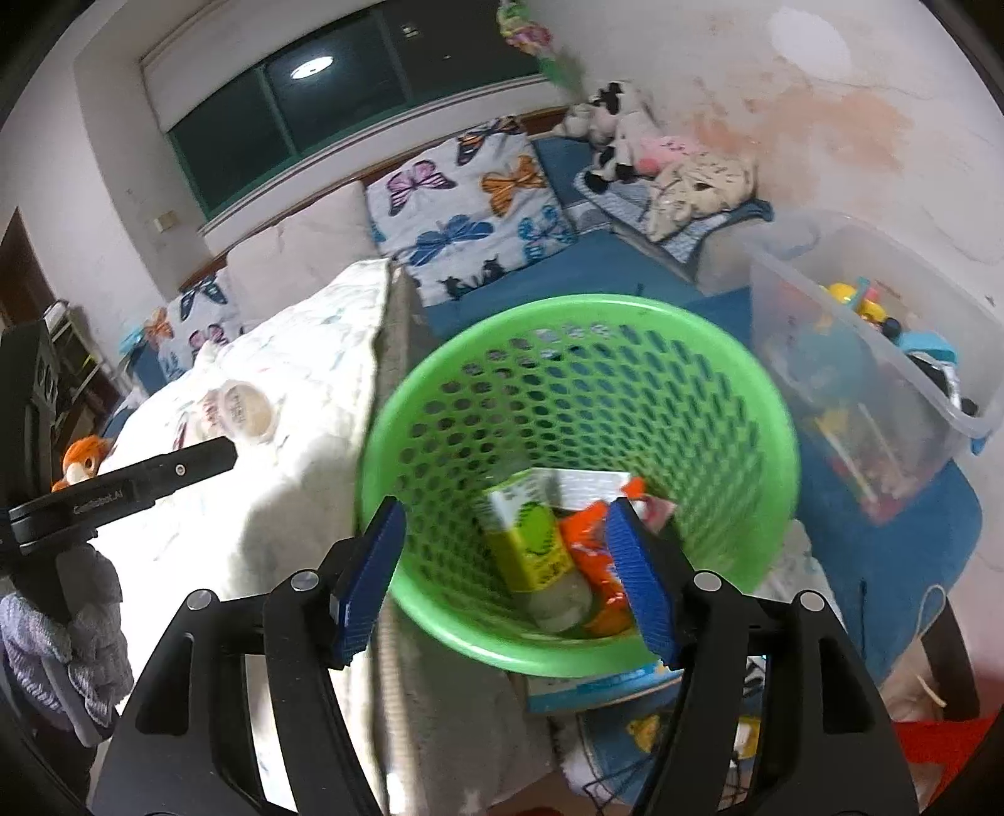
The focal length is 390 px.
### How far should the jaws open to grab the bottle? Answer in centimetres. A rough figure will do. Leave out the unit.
6

